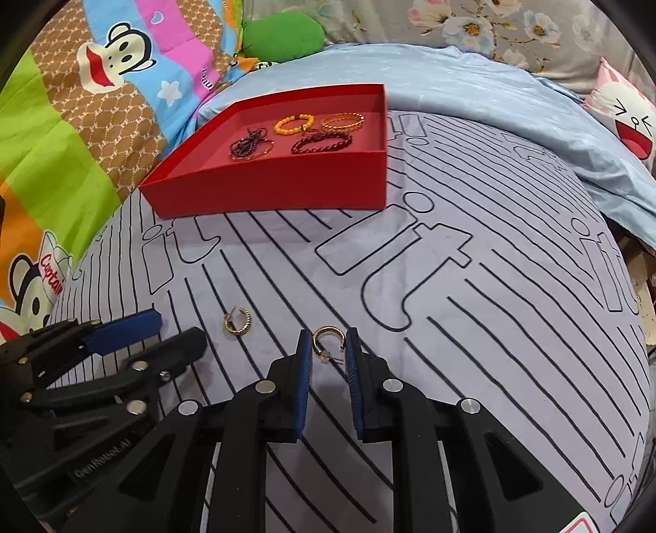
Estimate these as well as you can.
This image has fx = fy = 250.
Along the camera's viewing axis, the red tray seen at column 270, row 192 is 0.186 meters out.
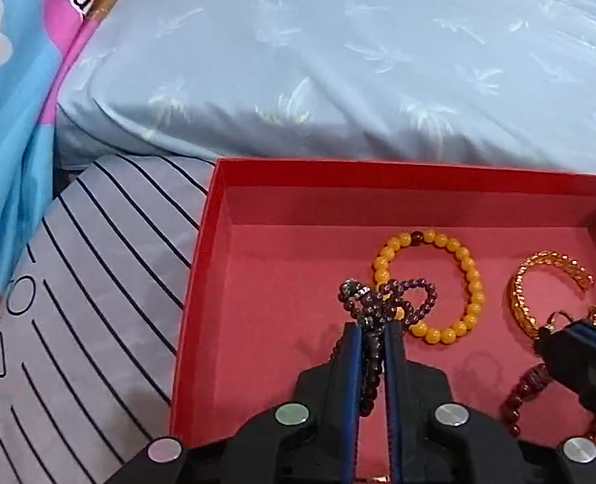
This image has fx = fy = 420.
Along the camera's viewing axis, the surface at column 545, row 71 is 0.285 meters out.
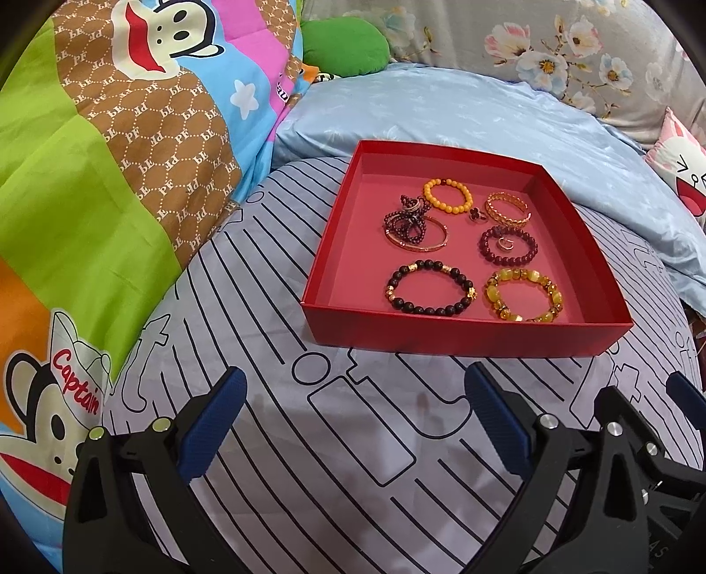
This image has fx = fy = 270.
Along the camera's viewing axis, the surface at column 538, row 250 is 0.231 meters out.
